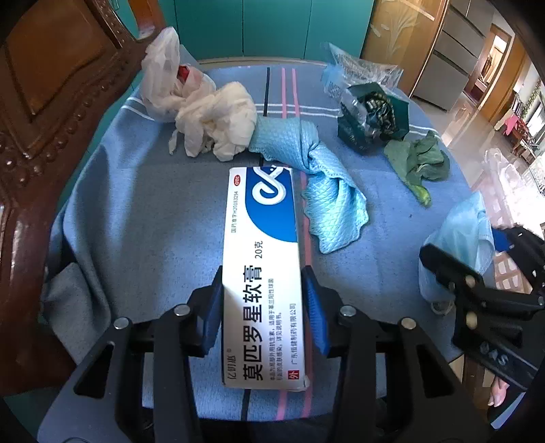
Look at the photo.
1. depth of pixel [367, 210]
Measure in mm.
152 millimeters.
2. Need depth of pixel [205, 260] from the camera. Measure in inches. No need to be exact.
5 inches.
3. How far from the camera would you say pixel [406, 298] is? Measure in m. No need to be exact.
0.12 meters.
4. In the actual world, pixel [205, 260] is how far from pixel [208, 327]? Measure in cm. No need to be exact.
6 centimeters.
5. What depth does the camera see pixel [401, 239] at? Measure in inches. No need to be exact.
6 inches.
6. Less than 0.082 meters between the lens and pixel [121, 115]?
No.
